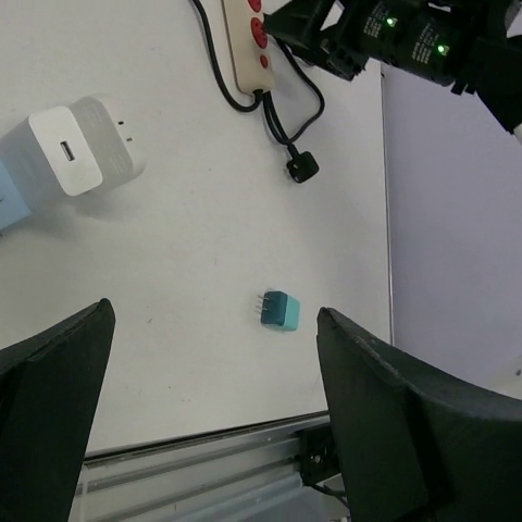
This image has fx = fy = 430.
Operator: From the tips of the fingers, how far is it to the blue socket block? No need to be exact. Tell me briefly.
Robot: The gap is 0.37m.
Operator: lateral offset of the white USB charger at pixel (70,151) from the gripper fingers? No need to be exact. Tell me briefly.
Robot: Looks like 0.10m to the left.
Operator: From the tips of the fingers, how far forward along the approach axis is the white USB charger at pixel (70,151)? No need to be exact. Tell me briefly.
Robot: About 0.14m along the axis.
